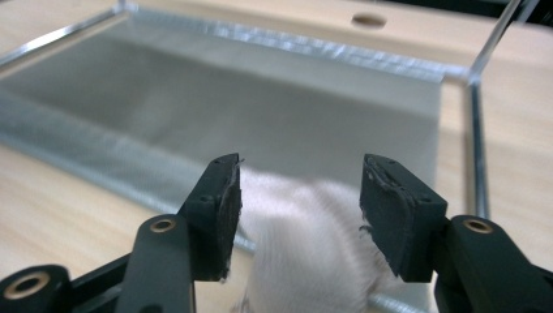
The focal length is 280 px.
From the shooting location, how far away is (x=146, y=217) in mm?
190

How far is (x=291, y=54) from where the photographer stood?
34.3 centimetres

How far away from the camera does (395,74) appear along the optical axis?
0.313 metres

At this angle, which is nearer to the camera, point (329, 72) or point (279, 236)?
point (279, 236)

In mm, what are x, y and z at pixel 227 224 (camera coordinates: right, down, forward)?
(-14, 19, 80)

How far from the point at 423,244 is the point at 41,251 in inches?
8.35

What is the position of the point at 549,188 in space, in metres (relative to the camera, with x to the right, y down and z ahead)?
(0.201, 0.024, 0.207)

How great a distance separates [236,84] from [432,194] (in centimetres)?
25.4

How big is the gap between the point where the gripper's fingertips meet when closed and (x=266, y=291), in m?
0.074

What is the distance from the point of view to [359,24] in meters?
0.405

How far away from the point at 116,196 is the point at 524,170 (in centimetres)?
30.8

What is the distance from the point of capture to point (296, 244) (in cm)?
16.3

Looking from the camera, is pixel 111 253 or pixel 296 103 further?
pixel 296 103

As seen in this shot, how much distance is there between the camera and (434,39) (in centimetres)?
37.4

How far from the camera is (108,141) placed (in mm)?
239

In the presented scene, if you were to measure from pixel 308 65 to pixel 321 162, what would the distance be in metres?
0.148

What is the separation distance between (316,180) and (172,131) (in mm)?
132

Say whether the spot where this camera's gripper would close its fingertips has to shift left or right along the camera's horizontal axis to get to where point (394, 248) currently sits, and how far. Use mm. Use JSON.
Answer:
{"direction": "right", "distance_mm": 24}

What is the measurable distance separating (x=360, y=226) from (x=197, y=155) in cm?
13.5

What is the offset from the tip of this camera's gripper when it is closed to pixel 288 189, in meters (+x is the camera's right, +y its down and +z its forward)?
(0.000, 0.017, 0.084)

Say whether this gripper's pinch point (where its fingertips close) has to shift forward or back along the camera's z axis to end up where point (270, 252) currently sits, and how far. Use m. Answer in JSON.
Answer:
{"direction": "forward", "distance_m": 0.050}

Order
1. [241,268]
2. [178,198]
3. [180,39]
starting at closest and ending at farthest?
[241,268], [178,198], [180,39]

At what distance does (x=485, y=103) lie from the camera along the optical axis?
0.278m

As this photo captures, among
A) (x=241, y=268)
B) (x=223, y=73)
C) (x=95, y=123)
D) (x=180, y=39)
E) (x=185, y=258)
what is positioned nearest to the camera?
(x=185, y=258)

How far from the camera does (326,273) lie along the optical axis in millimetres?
148

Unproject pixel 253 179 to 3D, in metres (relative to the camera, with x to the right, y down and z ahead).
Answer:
(-0.016, 0.017, 0.207)

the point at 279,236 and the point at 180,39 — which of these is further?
the point at 180,39
